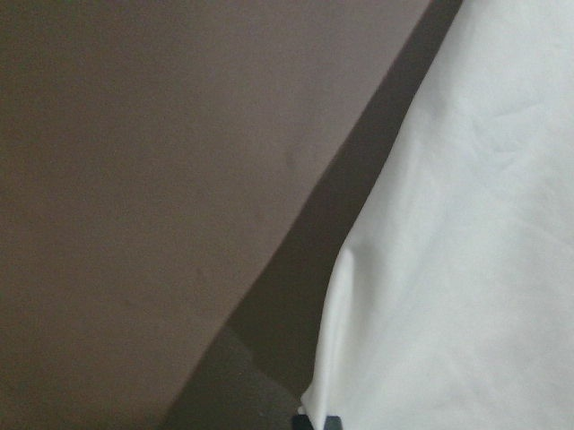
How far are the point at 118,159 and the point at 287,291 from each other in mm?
98

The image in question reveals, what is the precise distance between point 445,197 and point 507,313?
6.6 centimetres

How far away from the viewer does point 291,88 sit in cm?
19.9

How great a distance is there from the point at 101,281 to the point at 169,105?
0.281 feet

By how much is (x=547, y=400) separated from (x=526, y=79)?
0.533ft

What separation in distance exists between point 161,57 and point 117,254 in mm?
92

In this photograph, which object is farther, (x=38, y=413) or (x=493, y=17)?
(x=493, y=17)

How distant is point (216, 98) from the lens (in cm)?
19.4

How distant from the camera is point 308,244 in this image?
0.201 metres

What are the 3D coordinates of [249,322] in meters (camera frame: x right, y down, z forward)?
(-0.018, 0.050, 0.198)

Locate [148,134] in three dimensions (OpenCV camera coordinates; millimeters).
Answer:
(-63, -38, 189)

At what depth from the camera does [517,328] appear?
20.5 centimetres

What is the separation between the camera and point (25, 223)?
0.598 feet

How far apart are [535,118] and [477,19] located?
5.8cm

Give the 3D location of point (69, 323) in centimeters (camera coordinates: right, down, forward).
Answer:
(-9.7, 4.7, 18.6)

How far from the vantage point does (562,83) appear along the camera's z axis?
0.698 ft

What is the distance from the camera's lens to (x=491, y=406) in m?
0.202

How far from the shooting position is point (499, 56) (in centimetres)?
20.8

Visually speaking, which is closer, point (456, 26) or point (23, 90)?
point (23, 90)

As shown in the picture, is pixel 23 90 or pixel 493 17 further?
pixel 493 17

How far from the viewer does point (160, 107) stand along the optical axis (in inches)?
7.48
